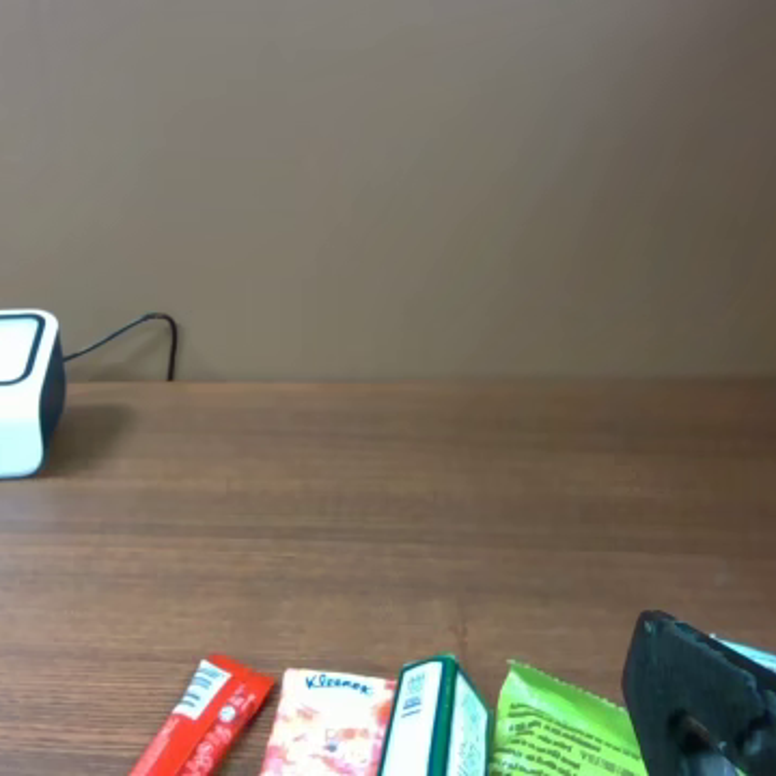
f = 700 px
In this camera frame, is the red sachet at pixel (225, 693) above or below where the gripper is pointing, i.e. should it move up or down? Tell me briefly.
Head down to aim at the red sachet at pixel (225, 693).
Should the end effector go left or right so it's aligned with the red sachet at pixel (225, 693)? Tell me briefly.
Easy: left.
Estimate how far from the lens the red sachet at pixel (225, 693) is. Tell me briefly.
About 0.309 m.
